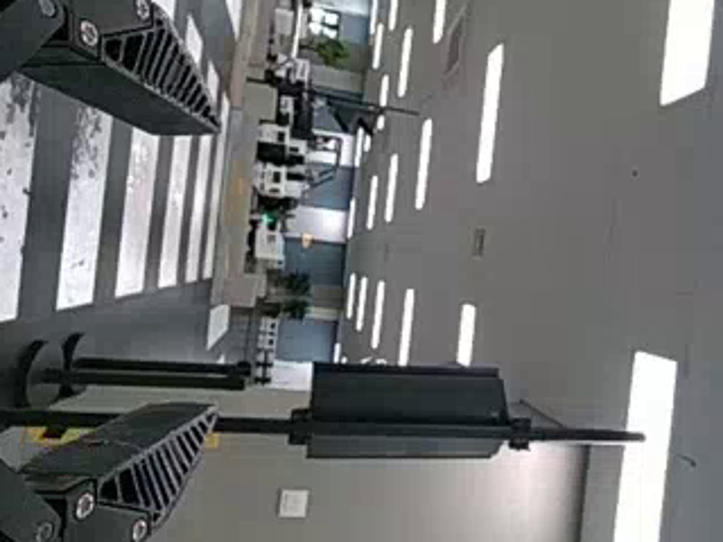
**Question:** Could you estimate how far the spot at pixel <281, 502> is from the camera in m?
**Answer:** 2.30 meters

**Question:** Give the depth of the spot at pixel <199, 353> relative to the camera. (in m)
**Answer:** 5.99 meters

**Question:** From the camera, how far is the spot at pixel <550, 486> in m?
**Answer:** 2.49 meters

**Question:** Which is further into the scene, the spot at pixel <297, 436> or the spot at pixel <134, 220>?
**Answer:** The spot at pixel <134, 220>

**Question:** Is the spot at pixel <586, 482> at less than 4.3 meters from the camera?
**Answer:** Yes

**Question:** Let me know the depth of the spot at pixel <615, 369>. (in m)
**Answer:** 2.40 meters

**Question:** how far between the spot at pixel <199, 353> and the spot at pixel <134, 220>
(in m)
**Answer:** 3.02 meters

